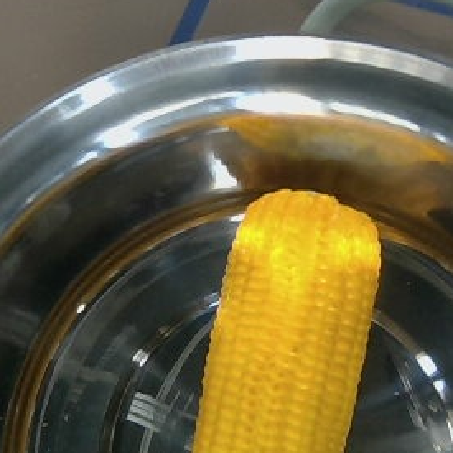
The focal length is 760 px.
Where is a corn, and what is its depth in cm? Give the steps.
Pixel: (287, 351)
Opposite edges: (201, 399), (348, 427)
Apparent size = √((348 − 201)² + (427 − 399)²) = 150 px
Physical size ≈ 4.7 cm
Distance = focal length × physical size / apparent size = 760 × 4.7 / 150 = 23.8 cm
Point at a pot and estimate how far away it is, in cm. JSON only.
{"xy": [27, 358], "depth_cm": 27.1}
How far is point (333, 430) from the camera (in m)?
0.236
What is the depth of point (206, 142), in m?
0.248
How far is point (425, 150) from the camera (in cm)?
22.5
